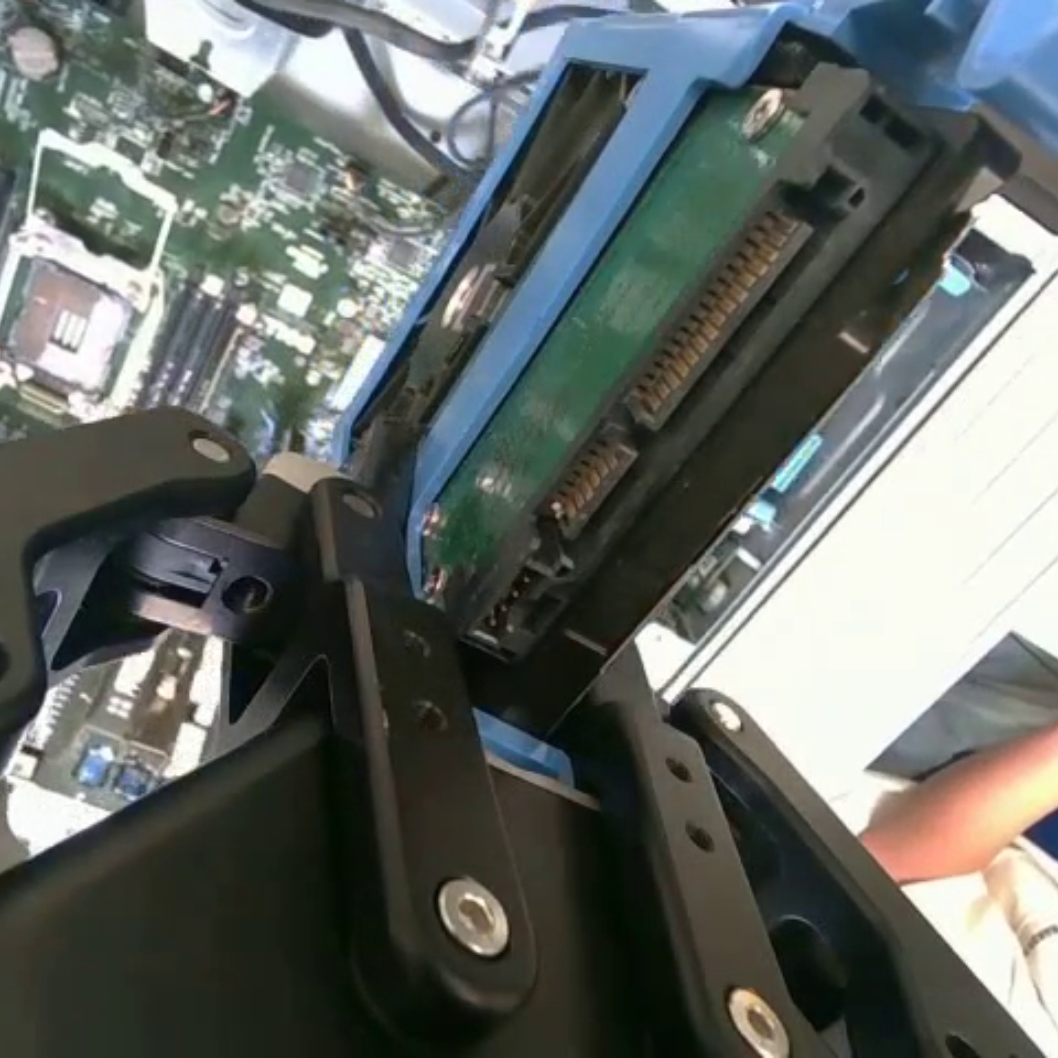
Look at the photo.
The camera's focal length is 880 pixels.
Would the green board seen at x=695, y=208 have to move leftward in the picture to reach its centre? Yes
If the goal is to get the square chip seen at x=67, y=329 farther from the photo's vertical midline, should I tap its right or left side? Right
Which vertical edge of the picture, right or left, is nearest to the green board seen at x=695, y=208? Right
